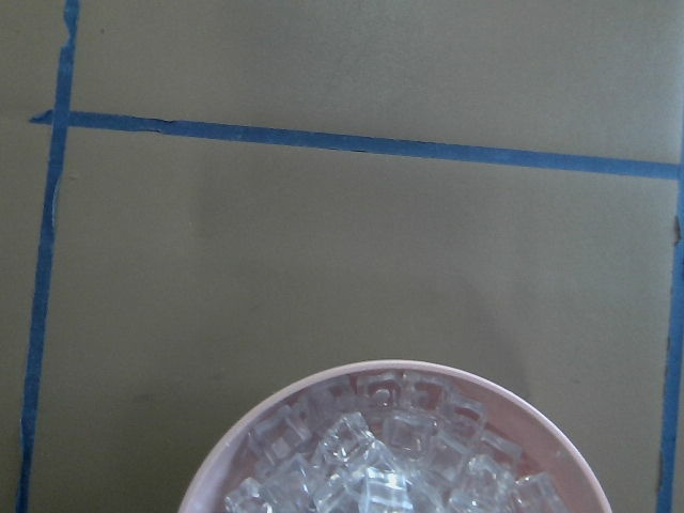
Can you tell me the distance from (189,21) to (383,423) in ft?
0.900

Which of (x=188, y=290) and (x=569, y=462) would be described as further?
(x=188, y=290)

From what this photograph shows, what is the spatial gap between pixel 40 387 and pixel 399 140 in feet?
0.913

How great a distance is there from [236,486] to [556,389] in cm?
20.4

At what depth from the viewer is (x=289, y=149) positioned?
0.317 m

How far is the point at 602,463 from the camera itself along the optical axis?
0.316 meters

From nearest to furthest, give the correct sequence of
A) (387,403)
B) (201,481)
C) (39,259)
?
(201,481), (387,403), (39,259)

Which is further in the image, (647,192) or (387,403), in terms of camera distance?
(647,192)

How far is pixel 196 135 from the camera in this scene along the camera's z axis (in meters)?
0.317

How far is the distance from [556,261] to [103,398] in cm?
30.3

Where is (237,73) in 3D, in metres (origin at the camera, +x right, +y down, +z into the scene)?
(-0.068, -0.117, 0.318)

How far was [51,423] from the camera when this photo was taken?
0.314m

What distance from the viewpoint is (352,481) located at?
25.0cm

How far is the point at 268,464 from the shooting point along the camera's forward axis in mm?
259

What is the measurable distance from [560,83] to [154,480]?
364 mm

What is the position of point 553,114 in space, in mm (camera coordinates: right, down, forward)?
(136, -91, 319)

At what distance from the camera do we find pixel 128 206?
1.038ft

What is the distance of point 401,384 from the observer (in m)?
0.266

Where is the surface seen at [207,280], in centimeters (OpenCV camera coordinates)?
(-8.7, 1.6, 31.6)

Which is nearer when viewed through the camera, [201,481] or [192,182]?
[201,481]

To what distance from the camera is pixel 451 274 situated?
317 millimetres

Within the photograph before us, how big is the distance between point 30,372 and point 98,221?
0.346 feet

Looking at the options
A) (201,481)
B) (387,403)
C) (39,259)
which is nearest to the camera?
(201,481)
